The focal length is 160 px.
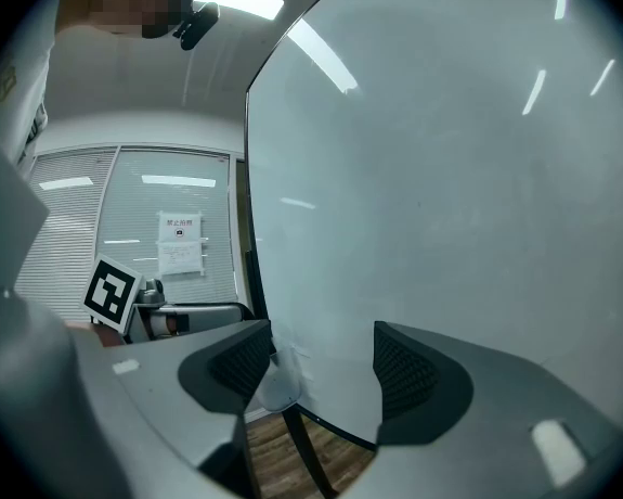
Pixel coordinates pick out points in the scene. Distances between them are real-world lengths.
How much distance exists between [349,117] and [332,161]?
2.01 inches

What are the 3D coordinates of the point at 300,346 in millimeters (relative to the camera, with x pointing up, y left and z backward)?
(-143, 17, -222)

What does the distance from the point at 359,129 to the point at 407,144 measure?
55mm

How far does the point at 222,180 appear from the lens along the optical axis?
1.34 meters

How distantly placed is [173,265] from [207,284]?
0.922 feet

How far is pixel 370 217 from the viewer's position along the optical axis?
13.5 cm

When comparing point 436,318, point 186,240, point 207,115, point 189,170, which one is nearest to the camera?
point 436,318

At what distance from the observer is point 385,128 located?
11.6cm

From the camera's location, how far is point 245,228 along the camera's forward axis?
138.9 centimetres

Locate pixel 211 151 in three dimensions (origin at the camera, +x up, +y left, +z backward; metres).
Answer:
(0.920, 0.954, -1.289)

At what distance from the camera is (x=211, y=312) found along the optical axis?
0.17m

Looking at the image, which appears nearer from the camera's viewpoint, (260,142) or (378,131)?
(378,131)

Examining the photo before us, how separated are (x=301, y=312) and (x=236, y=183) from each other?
1563mm

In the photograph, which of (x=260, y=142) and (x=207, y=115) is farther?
(x=207, y=115)

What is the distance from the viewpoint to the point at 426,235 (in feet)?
0.33

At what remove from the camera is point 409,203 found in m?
0.11

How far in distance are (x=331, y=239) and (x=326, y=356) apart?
0.471 ft

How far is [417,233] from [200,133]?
78.76 inches

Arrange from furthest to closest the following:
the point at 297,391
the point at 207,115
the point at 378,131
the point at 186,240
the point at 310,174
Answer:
1. the point at 207,115
2. the point at 186,240
3. the point at 297,391
4. the point at 310,174
5. the point at 378,131

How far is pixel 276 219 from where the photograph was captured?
0.825ft

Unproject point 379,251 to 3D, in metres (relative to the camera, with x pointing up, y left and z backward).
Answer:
(-0.001, -0.057, -0.129)

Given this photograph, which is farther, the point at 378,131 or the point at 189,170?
the point at 189,170

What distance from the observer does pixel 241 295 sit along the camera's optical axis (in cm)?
121.4
